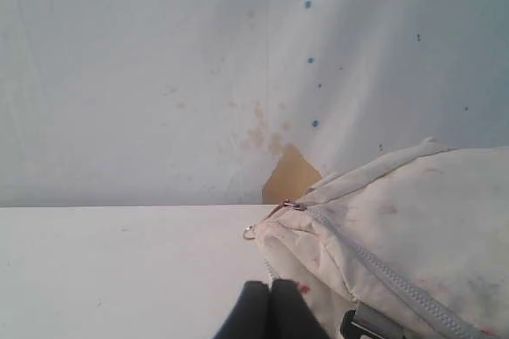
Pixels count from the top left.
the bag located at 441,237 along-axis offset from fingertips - 0.244 metres
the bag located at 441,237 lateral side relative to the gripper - right
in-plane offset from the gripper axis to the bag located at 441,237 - 0.156 metres to the right; 0.101 metres down
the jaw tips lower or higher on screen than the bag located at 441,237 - lower
